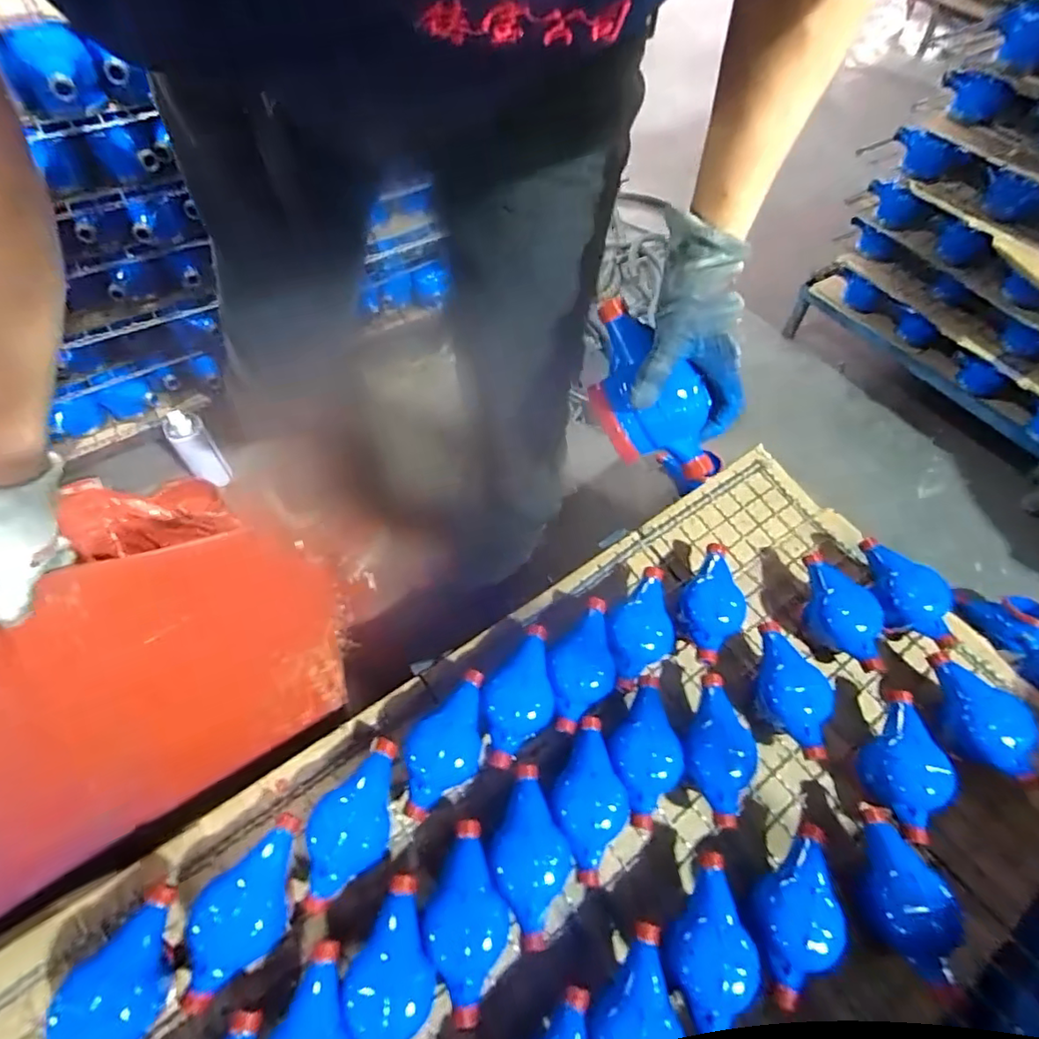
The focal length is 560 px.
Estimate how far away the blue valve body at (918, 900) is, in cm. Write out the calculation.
Edges: (862, 803), (951, 997)
Real size ≈ 21.2 cm
Apparent size = sqrt((951 - 862)^2 + (997 - 803)^2) = 213 px
Depth = focal length * real size / apparent size = 560 * 21.2 / 213 = 55.7 cm
